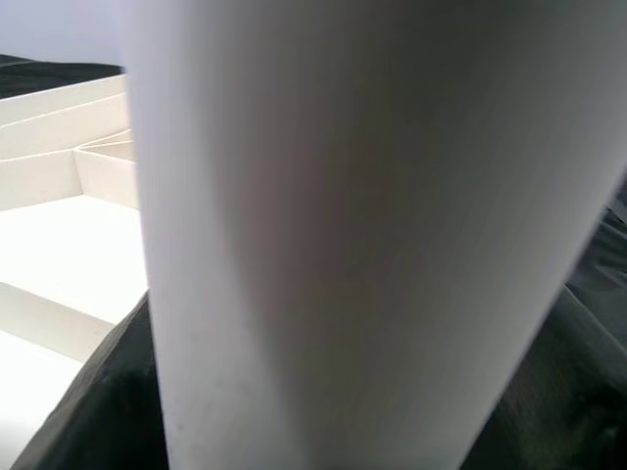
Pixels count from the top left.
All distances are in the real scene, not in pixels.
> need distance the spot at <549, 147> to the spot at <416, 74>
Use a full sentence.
The 3D distance between the spot at <549, 147> and the spot at <416, 74> comes to 0.019 metres.
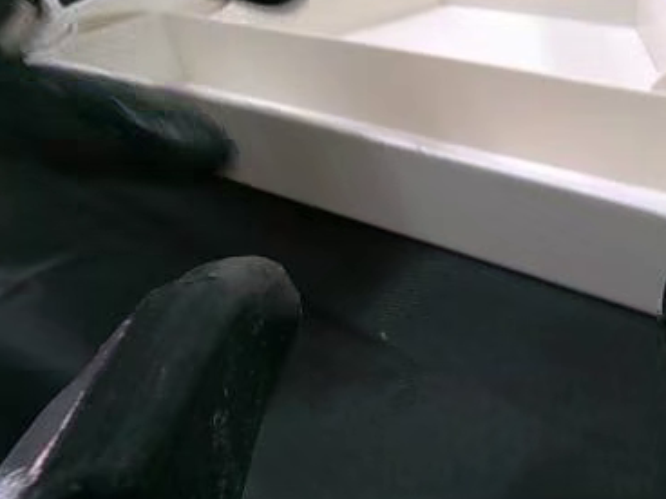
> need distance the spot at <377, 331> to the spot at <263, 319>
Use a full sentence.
The 3D distance between the spot at <377, 331> and the spot at <263, 319> comes to 0.113 metres.
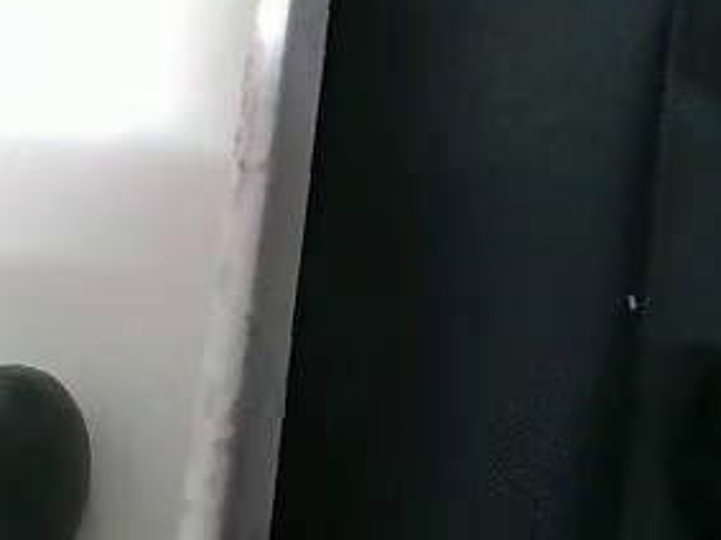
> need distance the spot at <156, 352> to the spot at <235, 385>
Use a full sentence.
The 3D distance between the spot at <156, 352> and the spot at <235, 385> comes to 0.046 metres.
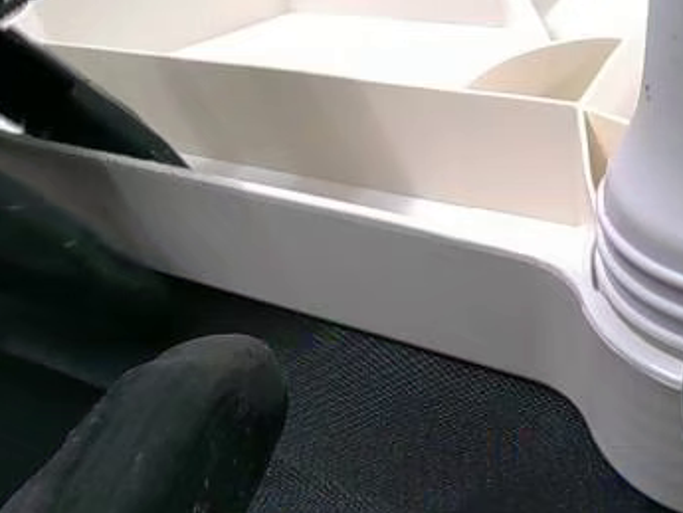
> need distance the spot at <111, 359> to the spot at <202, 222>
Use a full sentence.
The 3D distance between the spot at <111, 359> and the spot at <202, 222> comes to 0.040 metres.
